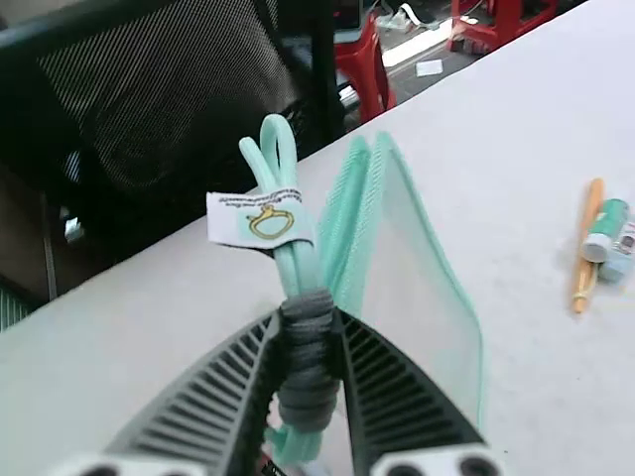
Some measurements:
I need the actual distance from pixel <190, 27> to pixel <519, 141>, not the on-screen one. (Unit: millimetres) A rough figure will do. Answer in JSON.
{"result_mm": 376}
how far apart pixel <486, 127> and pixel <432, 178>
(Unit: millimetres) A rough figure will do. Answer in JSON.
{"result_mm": 92}
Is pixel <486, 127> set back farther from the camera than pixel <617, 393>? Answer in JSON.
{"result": true}
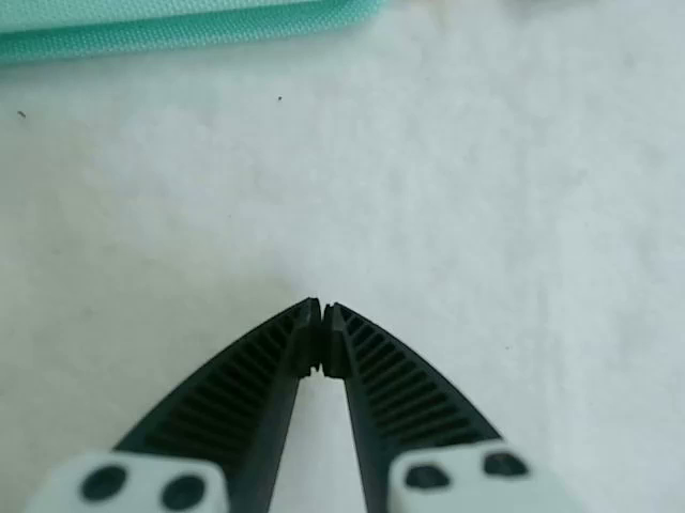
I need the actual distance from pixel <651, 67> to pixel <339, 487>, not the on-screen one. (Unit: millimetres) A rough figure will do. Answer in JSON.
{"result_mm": 162}
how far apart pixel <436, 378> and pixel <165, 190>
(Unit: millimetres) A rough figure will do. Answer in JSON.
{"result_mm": 91}
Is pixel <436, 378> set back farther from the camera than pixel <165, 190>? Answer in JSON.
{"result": false}
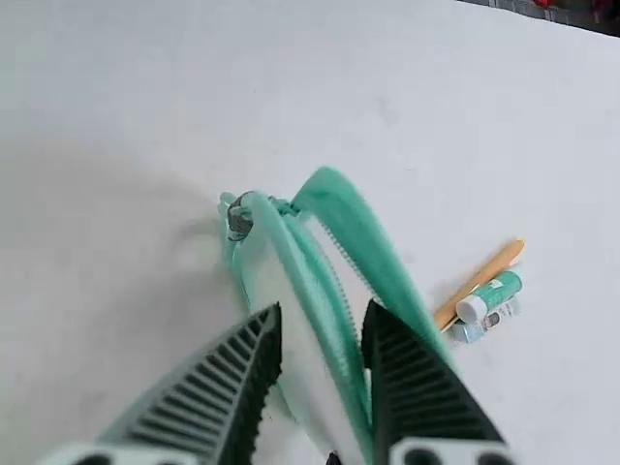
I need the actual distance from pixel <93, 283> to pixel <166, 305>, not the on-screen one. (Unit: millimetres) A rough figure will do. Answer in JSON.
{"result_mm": 47}
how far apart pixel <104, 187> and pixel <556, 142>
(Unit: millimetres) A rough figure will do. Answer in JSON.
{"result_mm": 404}
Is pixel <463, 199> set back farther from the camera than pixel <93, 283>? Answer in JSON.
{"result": true}
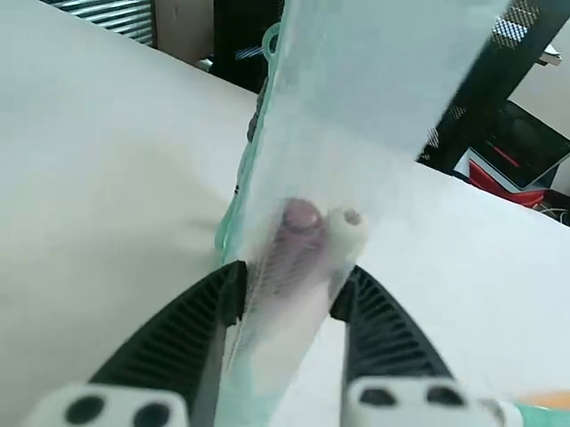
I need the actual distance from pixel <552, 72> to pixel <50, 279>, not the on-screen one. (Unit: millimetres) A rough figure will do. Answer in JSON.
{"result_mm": 2216}
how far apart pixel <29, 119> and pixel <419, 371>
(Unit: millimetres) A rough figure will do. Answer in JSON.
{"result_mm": 339}
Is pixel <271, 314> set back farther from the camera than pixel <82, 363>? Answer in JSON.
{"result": false}
